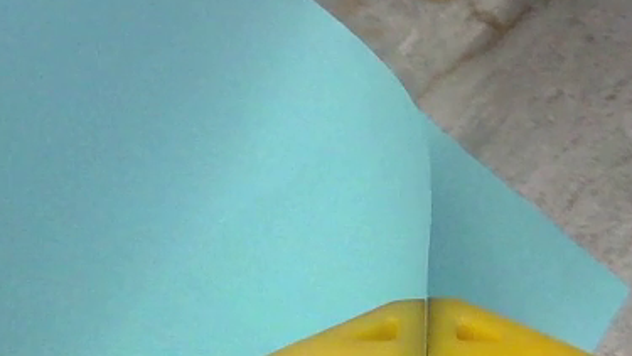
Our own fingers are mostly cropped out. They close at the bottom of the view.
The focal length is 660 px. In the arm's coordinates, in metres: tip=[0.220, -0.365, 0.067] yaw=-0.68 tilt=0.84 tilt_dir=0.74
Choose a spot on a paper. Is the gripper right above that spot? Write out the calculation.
Paper: pixel (144, 172)
Going straight down, the gripper lands at: (383, 345)
Gap right in the image ≈ -0.053 m
Gap up in the image ≈ 0.035 m
Image right, in the arm's axes = (cos(yaw), sin(yaw)) = (cos(-0.68), sin(-0.68)) = (0.778, -0.629)
Image up, in the arm's axes = (-sin(yaw), cos(yaw)) = (0.629, 0.778)
Move = gap right * image right + gap up * image up = -0.053 * (0.778, -0.629) + 0.035 * (0.629, 0.778) = (-0.019, 0.061) m
Target = tip + move = (0.220, -0.365) + (-0.019, 0.061) = (0.201, -0.304) m
Distance to move = sqrt((-0.019)^2 + 0.061^2) = 0.064 m
Lined up (within 0.02 m)? 0.064 >= 0.02, so no
